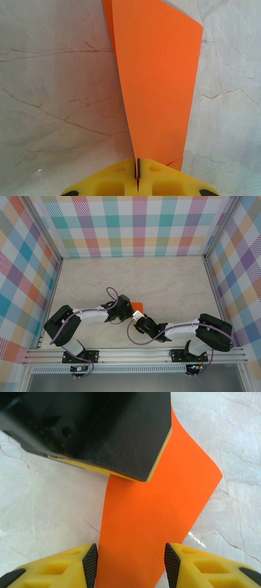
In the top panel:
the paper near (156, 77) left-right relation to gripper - right
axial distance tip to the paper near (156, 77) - 5.5 centimetres
